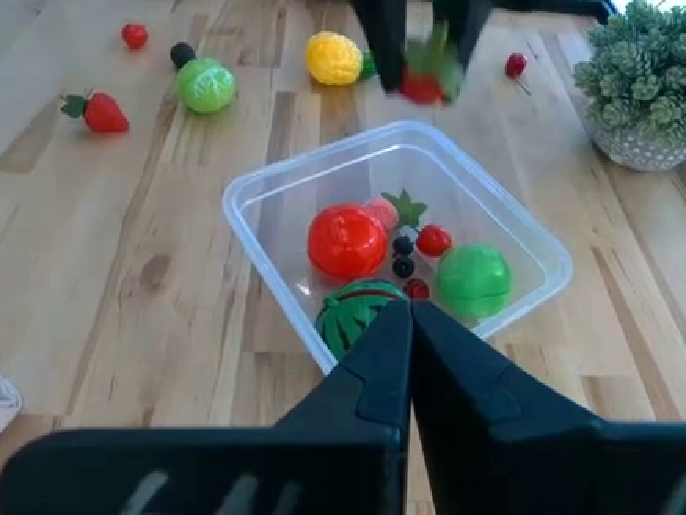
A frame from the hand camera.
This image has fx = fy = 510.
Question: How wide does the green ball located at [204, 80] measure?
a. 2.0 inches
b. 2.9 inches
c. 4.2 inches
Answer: a. 2.0 inches

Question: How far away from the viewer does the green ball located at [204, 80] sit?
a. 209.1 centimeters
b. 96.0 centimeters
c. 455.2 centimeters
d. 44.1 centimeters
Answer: d. 44.1 centimeters

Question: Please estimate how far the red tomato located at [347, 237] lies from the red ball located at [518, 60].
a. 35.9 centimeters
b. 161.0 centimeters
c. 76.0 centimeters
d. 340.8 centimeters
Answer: a. 35.9 centimeters

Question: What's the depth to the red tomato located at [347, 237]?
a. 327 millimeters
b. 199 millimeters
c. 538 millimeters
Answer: a. 327 millimeters

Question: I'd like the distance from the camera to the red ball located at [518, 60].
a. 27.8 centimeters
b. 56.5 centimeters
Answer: b. 56.5 centimeters

